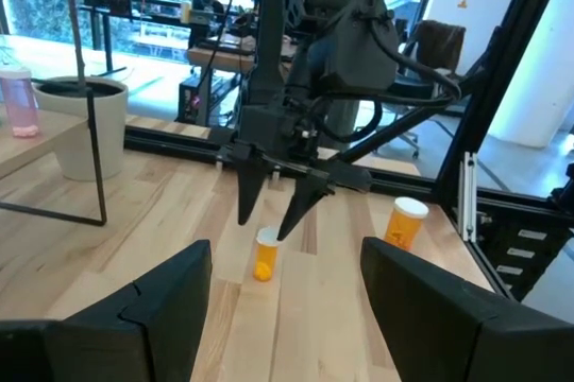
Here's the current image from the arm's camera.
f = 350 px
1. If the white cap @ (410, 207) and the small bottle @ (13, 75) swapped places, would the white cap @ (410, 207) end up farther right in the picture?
no
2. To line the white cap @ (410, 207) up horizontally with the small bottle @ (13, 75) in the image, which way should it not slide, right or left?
right
